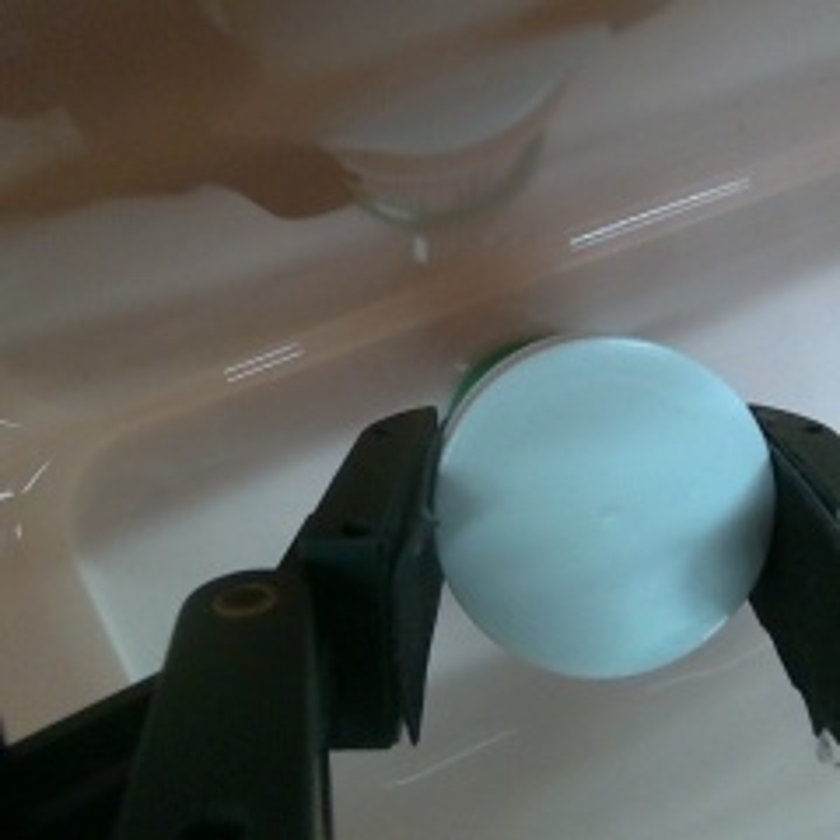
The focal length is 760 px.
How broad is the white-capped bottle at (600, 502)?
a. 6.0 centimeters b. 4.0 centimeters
b
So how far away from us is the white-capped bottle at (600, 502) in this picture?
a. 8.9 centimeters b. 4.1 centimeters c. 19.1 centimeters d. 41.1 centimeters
a
